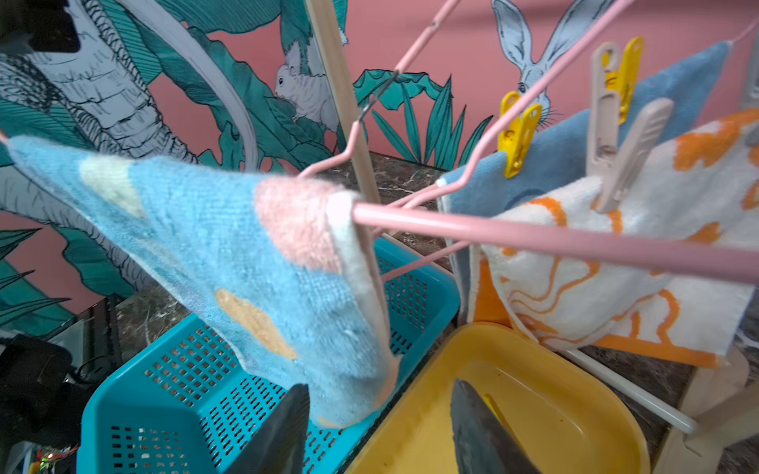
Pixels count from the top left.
Q1. Is the yellow clothespin located at (515,139) beyond where the jaws end up after a 10 inches advance along their pointing direction? Return JSON.
A1. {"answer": false}

Q2. Give the horizontal offset in the image from the fingertips to the yellow clothespin located at (515,139). Measure in inches. Return JSON. Use signs: + is right.
A2. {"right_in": 3.6}

Q3. fingertips—the light blue towel located at (554,162) distance? Measure in inches. Return JSON.
A3. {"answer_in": 8.2}

Q4. How far do you have to raise or lower the gripper, in its own frame, to point straight at the yellow clothespin located at (515,139)? Measure in inches. Return JSON. Count down as positive.
A4. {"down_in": -2.6}

